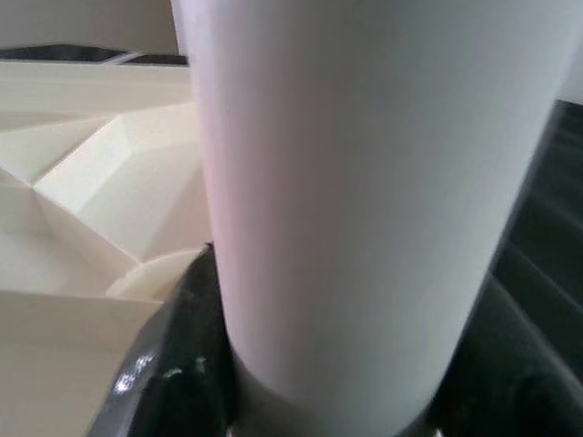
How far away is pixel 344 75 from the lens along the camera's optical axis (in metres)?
0.043

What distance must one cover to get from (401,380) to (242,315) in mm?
24

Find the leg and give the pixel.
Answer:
(367, 178)

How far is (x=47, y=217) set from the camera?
220mm

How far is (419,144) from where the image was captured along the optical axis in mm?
46

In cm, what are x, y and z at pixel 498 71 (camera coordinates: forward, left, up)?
(4.4, -2.4, 1.7)

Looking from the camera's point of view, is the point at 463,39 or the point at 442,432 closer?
the point at 463,39

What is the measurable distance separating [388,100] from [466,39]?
10 millimetres

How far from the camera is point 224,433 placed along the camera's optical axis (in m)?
0.062

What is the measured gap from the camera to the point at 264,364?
5.6 cm

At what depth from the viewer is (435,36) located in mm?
41

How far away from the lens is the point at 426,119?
4.5 cm

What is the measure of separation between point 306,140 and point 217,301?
0.032 m

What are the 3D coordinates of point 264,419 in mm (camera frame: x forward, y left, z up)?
(62, 4, -32)

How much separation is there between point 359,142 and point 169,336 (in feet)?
0.129

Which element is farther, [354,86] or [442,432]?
[442,432]

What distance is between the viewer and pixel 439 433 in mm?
67
